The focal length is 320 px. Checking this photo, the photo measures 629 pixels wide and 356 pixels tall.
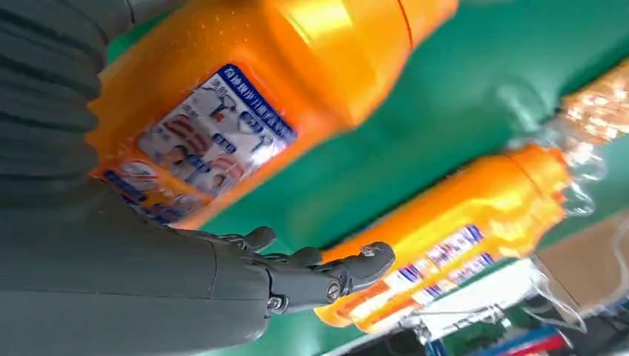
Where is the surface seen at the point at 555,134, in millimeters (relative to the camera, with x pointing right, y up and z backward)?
(235, 45, -311)

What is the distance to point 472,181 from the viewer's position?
0.297 m

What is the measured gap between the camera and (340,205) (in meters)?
0.292

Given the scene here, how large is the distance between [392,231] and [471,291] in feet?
1.617

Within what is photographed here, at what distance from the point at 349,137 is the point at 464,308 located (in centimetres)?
72.4

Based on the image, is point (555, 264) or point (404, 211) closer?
point (404, 211)

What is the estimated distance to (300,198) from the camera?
0.264 metres

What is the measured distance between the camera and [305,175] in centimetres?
24.5

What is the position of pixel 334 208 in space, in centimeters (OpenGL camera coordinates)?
(1.8, -2.5, -29.2)

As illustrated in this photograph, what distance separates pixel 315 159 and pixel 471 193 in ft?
0.521

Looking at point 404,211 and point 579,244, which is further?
point 579,244

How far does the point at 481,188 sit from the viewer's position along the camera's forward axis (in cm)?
29.3

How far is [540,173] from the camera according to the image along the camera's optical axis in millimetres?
288

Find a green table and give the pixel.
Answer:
(445, 111)

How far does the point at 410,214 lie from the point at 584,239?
0.519 metres

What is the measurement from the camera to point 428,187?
324 millimetres

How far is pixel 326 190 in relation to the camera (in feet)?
0.882
